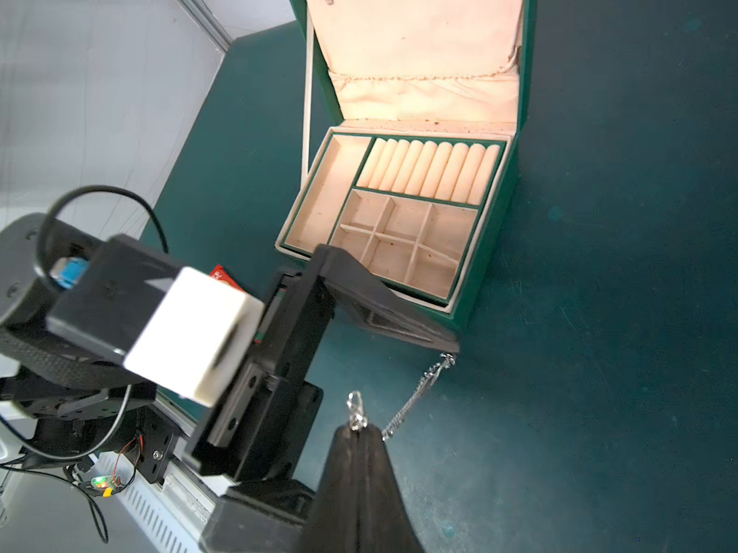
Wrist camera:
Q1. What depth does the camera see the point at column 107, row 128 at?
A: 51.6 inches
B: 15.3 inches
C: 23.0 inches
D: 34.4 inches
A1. C

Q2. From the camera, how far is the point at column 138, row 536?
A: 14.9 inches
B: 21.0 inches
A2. A

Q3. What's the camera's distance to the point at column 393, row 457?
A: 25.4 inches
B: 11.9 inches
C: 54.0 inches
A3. B

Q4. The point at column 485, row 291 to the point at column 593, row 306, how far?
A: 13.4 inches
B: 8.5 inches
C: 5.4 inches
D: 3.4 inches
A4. D

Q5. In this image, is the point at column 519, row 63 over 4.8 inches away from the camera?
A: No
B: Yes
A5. B

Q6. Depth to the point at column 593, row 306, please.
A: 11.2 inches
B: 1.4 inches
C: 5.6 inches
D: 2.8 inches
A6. A

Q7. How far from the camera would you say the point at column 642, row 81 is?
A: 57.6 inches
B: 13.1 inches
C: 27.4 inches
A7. B

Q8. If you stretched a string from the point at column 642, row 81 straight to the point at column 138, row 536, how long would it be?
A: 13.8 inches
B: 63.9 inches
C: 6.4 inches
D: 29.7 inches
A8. D

